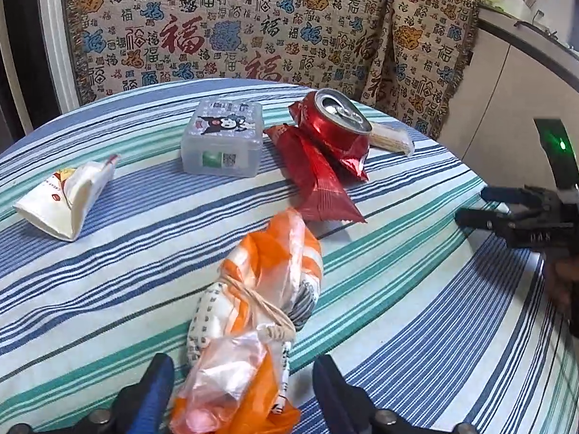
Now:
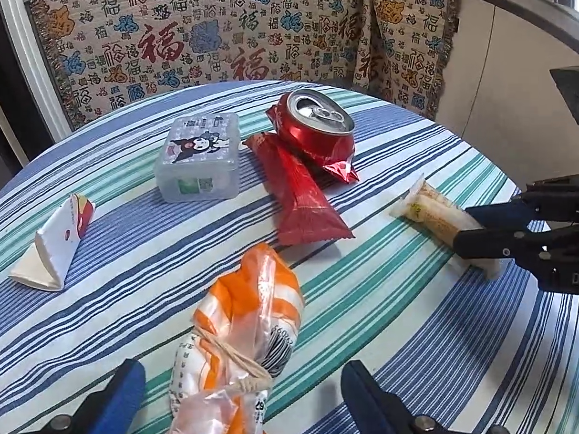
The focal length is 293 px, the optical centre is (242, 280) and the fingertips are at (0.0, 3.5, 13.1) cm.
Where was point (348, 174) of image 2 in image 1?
[361, 171]
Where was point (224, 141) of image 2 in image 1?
[251, 124]
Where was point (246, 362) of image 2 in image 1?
[273, 311]
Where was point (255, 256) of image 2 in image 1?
[287, 216]
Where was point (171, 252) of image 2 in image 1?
[190, 216]
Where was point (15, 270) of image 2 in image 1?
[24, 215]
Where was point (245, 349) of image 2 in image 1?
[273, 299]
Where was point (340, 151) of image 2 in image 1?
[358, 147]
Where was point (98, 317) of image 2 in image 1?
[108, 269]
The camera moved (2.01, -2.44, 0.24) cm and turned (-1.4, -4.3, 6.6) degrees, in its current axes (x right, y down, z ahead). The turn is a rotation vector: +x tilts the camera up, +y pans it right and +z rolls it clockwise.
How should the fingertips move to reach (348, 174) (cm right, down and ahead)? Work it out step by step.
In image 1: (361, 171)
Lens distortion: too large to triangulate
Estimated depth ≈ 19.3 cm
Right of the camera ≈ 7.7 cm
Down from the camera ≈ -7.7 cm
From the fingertips = (right, down, depth) − fingertips = (7.7, -7.7, 19.3) − (0.0, 3.5, 13.1) = (7.7, -11.2, 6.2) cm
Would the fingertips close on that exact spot? no
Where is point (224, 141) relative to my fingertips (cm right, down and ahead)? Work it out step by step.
In image 1: (251, 124)
Lens distortion: significant, but it mostly cancels in the depth
With the camera's turn undone = (251, 124) rotated by (1.4, 4.3, -6.6) degrees = (255, 113)
Parallax in x = 255 − 224 = 31 px
Pixels from centre = 255 − 242 = 13 px
Depth = (focal length × move right − pixels from centre × move ahead) / parallax = (293 × 2.01 − 13 × 0.24) / 31 = (588.93 − 3.12) / 31 = 585.81 / 31 = 18.9 cm
Right of the camera ≈ -1.2 cm
Down from the camera ≈ -9.8 cm
From the fingertips = (right, down, depth) − fingertips = (-1.2, -9.8, 18.9) − (0.0, 3.5, 13.1) = (-1.2, -13.3, 5.8) cm
Would the fingertips close on that exact spot? no
